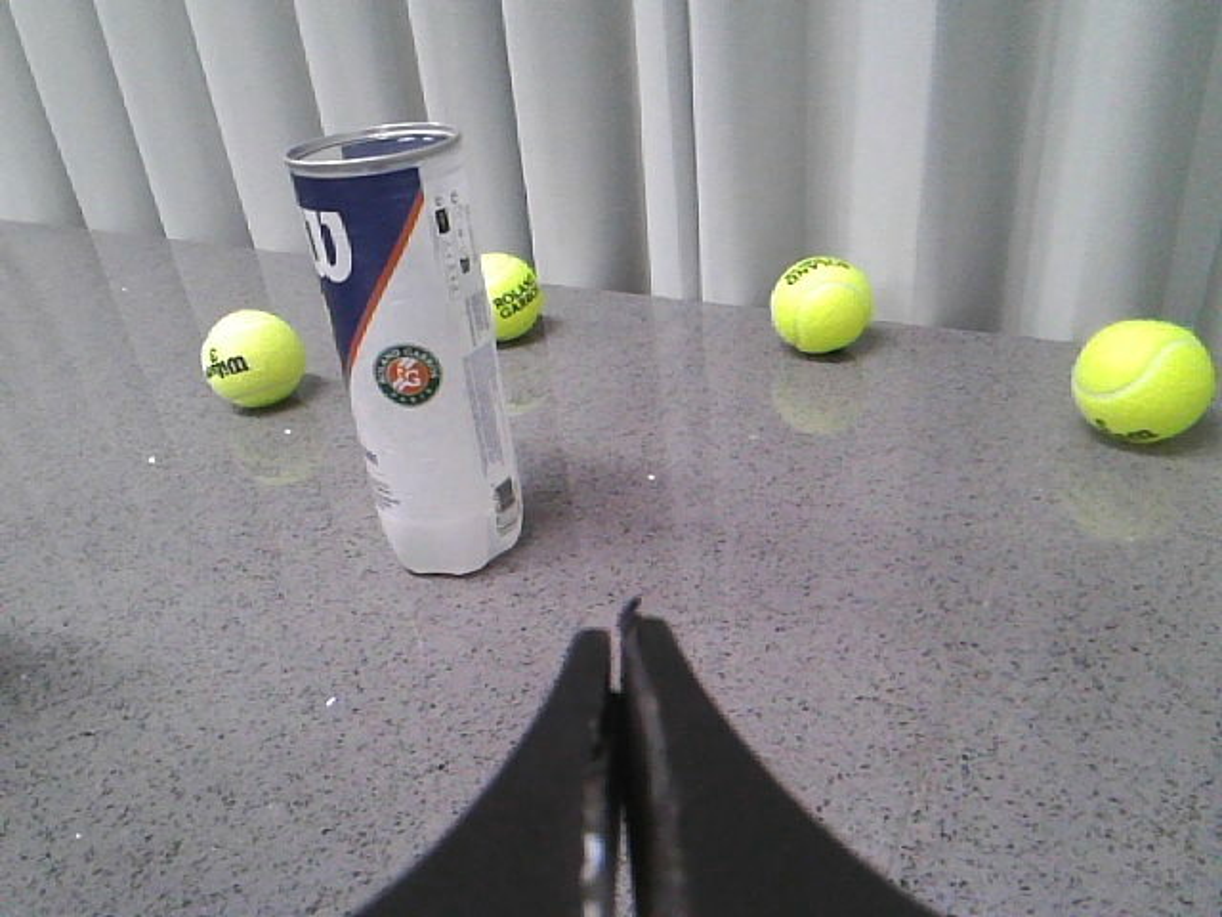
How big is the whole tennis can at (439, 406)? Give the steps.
Physical span: about 21.2 cm
Edge pixels: (368, 131), (481, 565)
Span in pixels = sqrt((481 - 368)^2 + (565 - 131)^2) = 448 px
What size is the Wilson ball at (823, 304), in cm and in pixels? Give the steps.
Physical span: about 6.8 cm
Edge pixels: (770, 304), (871, 304)
Span in pixels = 871 - 770 = 101 px
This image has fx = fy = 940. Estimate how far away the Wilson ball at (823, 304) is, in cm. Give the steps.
Distance = focal length * physical span / span in pixels = 940 * 6.8 / 101 = 63.3 cm
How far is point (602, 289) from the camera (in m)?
0.840
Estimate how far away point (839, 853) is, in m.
0.068
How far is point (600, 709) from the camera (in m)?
0.091
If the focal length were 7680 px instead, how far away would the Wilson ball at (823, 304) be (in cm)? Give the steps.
Distance = focal length * physical span / span in pixels = 7680 * 6.8 / 101 = 517.1 cm
